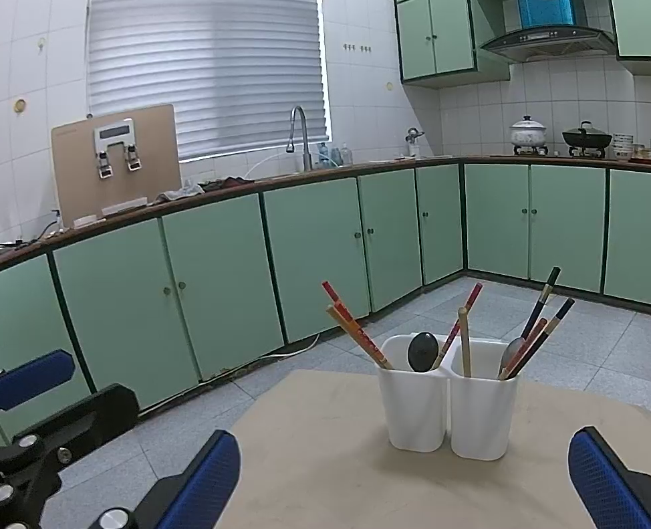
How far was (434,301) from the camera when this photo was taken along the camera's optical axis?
219.9 cm

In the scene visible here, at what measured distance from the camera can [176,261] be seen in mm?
1455

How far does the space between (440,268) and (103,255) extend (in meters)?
1.822

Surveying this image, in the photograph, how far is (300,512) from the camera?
1.183 ft

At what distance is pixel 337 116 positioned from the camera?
2.437 m

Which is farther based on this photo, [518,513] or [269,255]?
[269,255]

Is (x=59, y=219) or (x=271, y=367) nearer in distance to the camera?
(x=59, y=219)

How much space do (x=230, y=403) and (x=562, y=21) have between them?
8.500 ft

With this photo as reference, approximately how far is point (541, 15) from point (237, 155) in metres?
1.916

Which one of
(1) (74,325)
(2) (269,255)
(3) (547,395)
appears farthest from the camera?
(2) (269,255)

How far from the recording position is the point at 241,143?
6.910ft

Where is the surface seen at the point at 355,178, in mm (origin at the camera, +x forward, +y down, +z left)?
(1864, -394, -128)

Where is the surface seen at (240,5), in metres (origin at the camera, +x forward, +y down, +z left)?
(1.936, -1.445, 0.536)

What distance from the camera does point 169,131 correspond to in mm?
1567

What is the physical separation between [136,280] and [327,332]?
96.9 centimetres

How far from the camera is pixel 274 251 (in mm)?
1690

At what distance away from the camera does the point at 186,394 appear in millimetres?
1586

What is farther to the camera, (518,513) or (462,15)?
(462,15)

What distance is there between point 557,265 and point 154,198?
2033 mm

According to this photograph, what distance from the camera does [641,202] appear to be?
59.96 inches

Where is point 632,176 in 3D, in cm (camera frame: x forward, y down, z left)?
(153.6, -47.9, -143.0)

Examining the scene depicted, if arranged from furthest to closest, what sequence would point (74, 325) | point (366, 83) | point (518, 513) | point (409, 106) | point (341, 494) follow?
point (409, 106)
point (366, 83)
point (74, 325)
point (341, 494)
point (518, 513)

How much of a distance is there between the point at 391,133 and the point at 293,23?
3.365 feet
